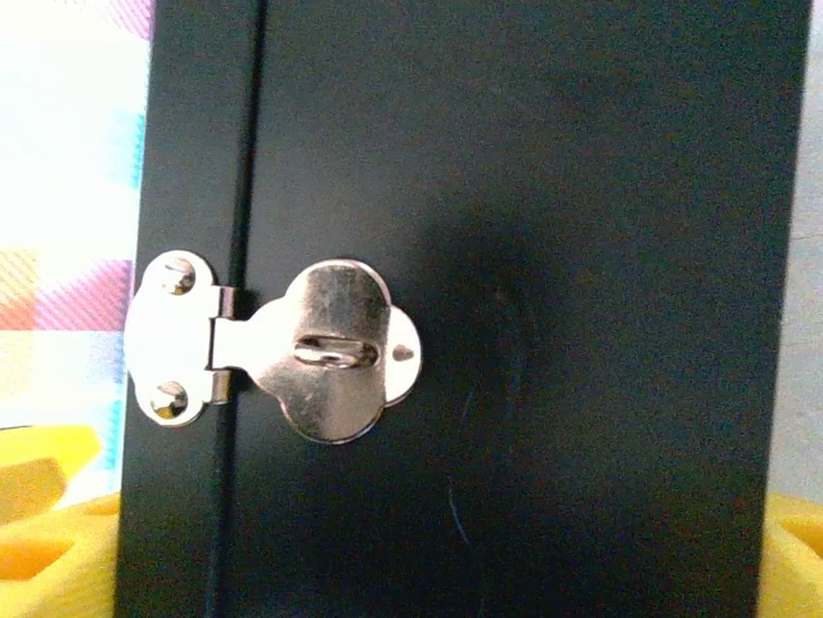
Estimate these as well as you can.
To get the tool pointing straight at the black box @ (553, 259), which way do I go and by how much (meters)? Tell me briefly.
0.018 m right and 0.049 m up, roughly.
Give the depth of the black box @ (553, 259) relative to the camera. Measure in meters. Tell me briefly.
That's 0.067 m.
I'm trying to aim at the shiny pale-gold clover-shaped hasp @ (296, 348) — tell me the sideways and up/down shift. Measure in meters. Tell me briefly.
The offset is 0.017 m left and 0.036 m up.
